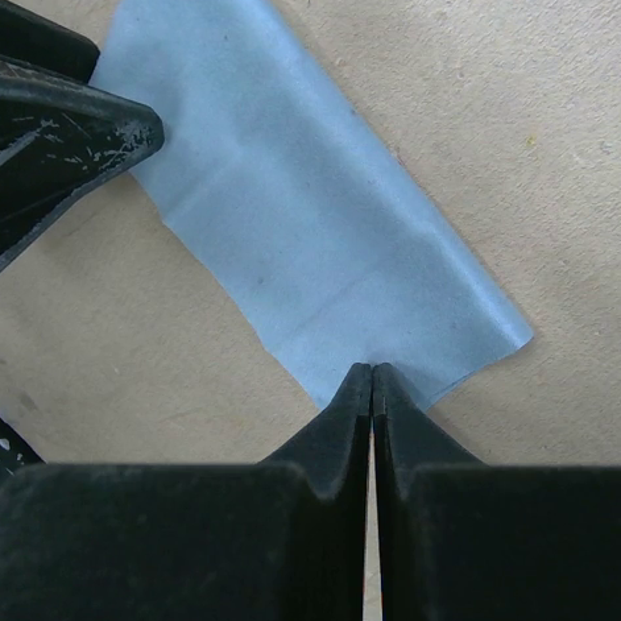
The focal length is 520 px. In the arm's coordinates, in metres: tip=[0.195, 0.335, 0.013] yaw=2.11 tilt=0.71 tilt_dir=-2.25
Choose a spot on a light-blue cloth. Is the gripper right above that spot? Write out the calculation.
Light-blue cloth: pixel (346, 269)
Going straight down, the gripper lands at: (376, 369)
Gap right in the image ≈ -0.008 m
Gap up in the image ≈ 0.029 m
Image right, in the arm's axes = (cos(yaw), sin(yaw)) = (cos(2.11), sin(2.11)) = (-0.513, 0.858)
Image up, in the arm's axes = (-sin(yaw), cos(yaw)) = (-0.858, -0.513)
Move = gap right · image right + gap up · image up = -0.008 · (-0.513, 0.858) + 0.029 · (-0.858, -0.513) = (-0.021, -0.022) m
New position = tip + move = (0.195, 0.335) + (-0.021, -0.022) = (0.174, 0.313) m
Length of the move = √((-0.021)² + (-0.022)²) = 0.030 m
Lined up (within 0.02 m)? 0.030 ≥ 0.02, so no
